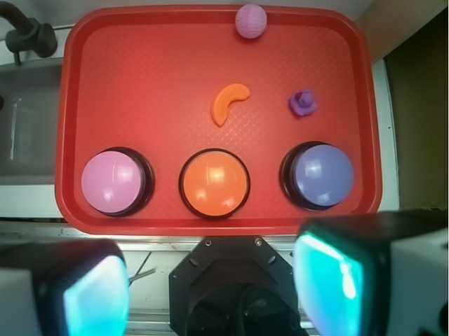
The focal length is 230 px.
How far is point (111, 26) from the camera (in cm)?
30.6
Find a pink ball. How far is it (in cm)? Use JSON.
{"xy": [250, 19], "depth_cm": 28.5}
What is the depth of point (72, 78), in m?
0.293
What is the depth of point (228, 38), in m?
0.307
